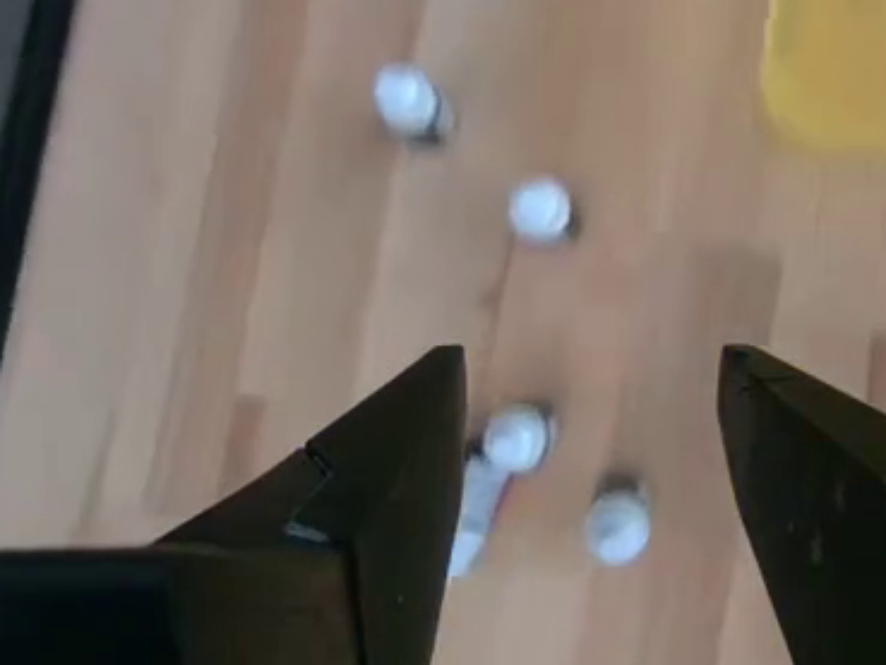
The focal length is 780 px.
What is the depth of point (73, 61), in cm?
29.9
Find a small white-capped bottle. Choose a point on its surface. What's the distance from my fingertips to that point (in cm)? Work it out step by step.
Where the fingertips would meet: at (606, 388), depth: about 10.9 cm
Small white-capped bottle: at (411, 104), depth: about 23.4 cm
Forward = object depth - fingertip depth = 23.4 - 10.9 = 12.5 cm
Right of the fingertips: about -4.6 cm
Down from the fingertips: about -6.4 cm
Distance = sqrt(forward^2 + right^2 + down^2) = sqrt(12.5^2 + (-4.6)^2 + (-6.4)^2) = 14.8 cm
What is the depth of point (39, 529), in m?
0.286
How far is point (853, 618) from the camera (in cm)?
7.5
